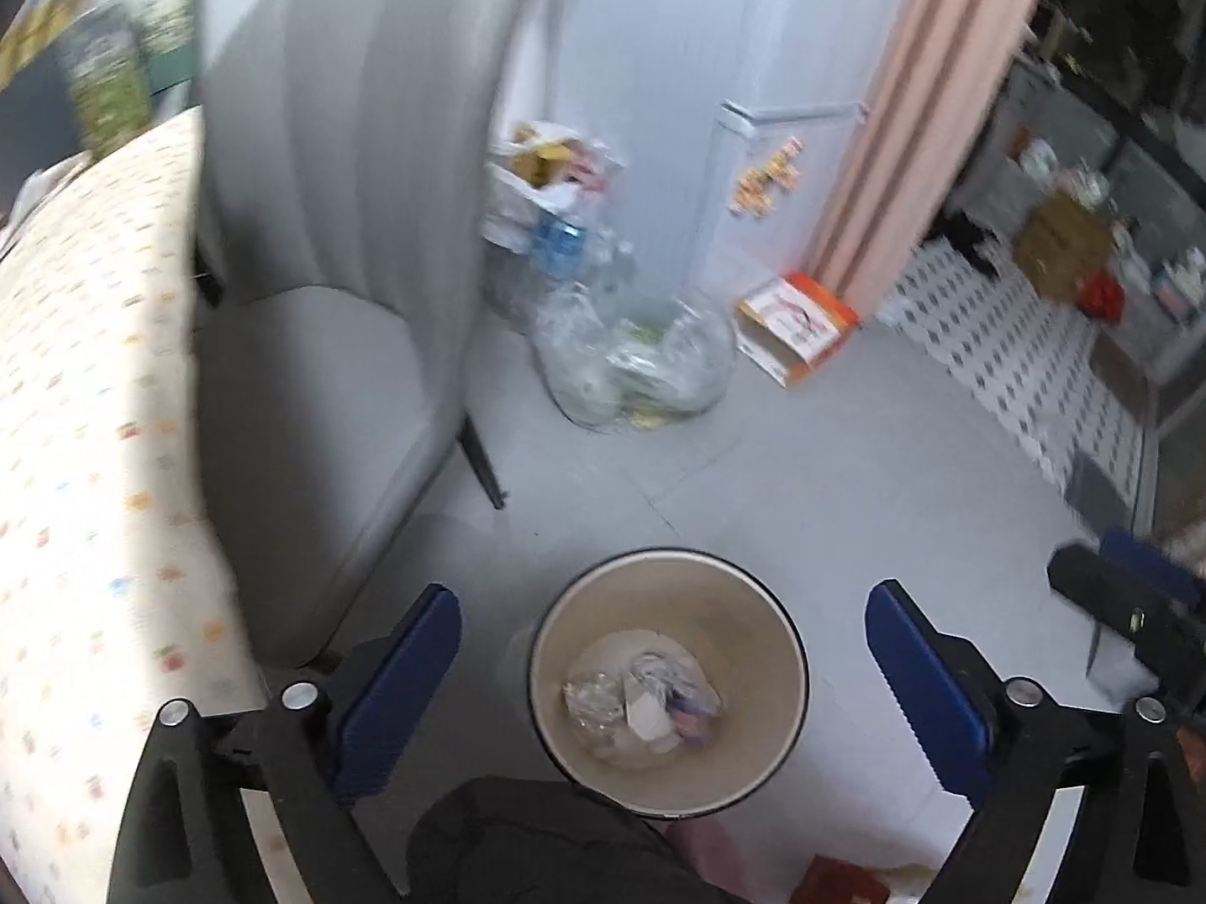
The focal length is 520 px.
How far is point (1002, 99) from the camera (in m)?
1.390
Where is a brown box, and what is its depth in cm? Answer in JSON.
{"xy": [1064, 241], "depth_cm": 167.5}
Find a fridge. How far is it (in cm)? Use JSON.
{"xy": [709, 36], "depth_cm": 62.9}
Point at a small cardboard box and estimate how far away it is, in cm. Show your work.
Pixel: (793, 324)
Endpoints: (752, 293), (828, 356)
Size in pixels = √((828 - 752)² + (356 - 293)²) = 99 px
Actual size ≈ 23.1 cm
Distance from the camera = focal length · actual size / size in pixels = 520 · 23.1 / 99 = 121.3 cm
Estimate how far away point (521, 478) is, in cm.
93.7
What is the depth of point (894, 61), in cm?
77.8
